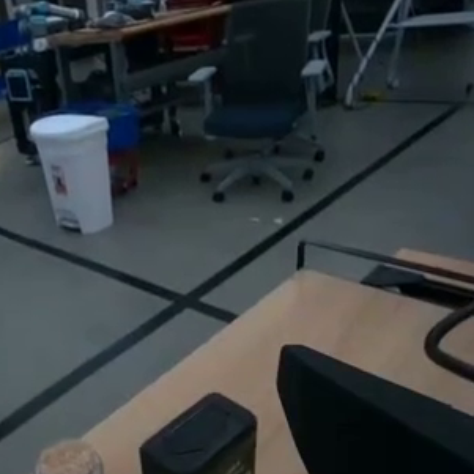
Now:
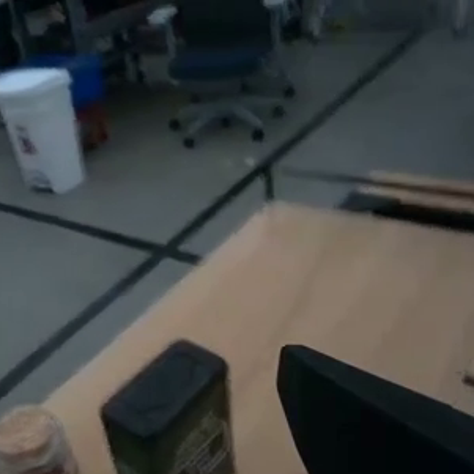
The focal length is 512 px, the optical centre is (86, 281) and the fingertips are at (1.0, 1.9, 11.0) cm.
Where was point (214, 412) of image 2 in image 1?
[241, 462]
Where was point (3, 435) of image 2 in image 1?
[50, 465]
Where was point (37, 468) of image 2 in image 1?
out of view
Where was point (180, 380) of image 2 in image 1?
[214, 429]
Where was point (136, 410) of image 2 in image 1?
[173, 451]
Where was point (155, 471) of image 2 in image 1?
out of view
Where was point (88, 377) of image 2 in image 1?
[126, 417]
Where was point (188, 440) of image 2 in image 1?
out of view
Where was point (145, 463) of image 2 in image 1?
out of view
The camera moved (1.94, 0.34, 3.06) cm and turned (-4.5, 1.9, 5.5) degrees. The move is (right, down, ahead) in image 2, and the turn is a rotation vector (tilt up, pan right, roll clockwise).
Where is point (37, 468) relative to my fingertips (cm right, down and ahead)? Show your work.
In image 1: out of view, so can't triangulate
Depth by eye ≈ 24.5 cm
Right of the camera = (x - centre x) * depth / focal length = (37 - 86) * 24.5 / 512 = -2.3 cm
Down from the camera = (y - centre y) * depth / focal length = (468 - 281) * 24.5 / 512 = 8.9 cm
Offset = (right, down, depth) - fingertips = (-2.3, 8.9, 24.5) - (1.0, 1.9, 11.0) = (-3.3, 7.0, 13.5) cm
Is that point where the fingertips would close? no
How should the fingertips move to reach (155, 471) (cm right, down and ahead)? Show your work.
In image 1: out of view, so can't triangulate
Depth by eye ≈ 21.7 cm
Right of the camera = (x - centre x) * depth / focal length = (155 - 86) * 21.7 / 512 = 2.9 cm
Down from the camera = (y - centre y) * depth / focal length = (471 - 281) * 21.7 / 512 = 8.1 cm
Offset = (right, down, depth) - fingertips = (2.9, 8.1, 21.7) - (1.0, 1.9, 11.0) = (1.9, 6.2, 10.7) cm
Is that point where the fingertips would close? no
